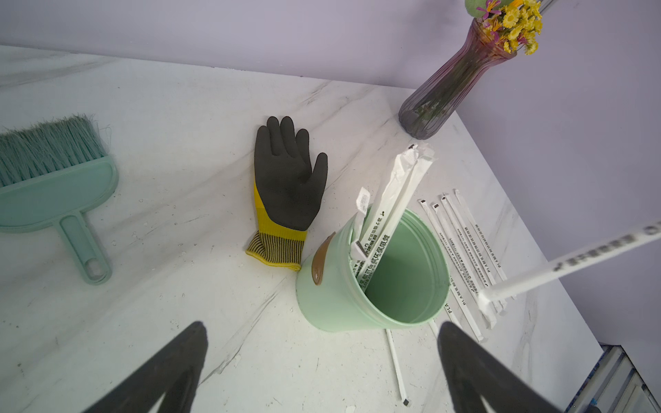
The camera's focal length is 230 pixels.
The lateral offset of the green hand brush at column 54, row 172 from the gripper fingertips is 0.30 meters to the left.
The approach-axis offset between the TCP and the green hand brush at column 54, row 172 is 0.18 meters.
